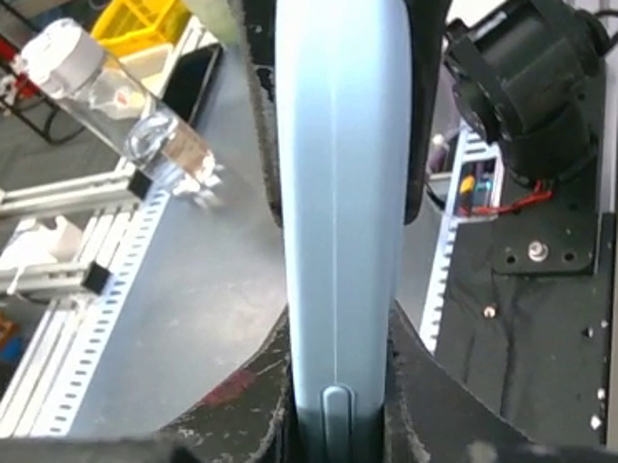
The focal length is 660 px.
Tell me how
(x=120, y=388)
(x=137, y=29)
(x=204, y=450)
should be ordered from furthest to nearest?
(x=137, y=29), (x=120, y=388), (x=204, y=450)

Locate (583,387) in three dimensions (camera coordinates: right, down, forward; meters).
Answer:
(0.164, 0.093, 0.378)

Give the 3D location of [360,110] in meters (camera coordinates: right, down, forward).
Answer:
(0.006, -0.013, 0.071)

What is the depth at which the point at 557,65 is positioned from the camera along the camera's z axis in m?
0.36

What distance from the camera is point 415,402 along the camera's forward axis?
8.7 centimetres

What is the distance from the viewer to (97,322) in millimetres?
680

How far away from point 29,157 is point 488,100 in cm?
295.0

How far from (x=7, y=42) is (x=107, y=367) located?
2.88 metres

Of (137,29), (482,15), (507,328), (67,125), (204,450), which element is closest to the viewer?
(204,450)

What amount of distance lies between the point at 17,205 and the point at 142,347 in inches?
14.41

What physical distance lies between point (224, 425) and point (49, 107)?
3.37m

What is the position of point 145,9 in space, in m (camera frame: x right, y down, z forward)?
(-0.669, -0.919, 2.742)

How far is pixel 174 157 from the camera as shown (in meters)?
0.67

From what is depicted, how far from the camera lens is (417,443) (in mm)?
72

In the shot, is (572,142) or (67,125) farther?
(67,125)

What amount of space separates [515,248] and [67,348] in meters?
0.47

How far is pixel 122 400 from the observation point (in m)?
0.60

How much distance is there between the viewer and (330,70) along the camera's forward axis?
0.07m

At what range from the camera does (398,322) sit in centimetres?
12.4

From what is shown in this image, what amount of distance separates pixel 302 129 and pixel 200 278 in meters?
0.57

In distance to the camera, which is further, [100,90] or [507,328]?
[100,90]

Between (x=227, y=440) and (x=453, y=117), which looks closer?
(x=227, y=440)

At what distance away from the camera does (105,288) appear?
70.1cm
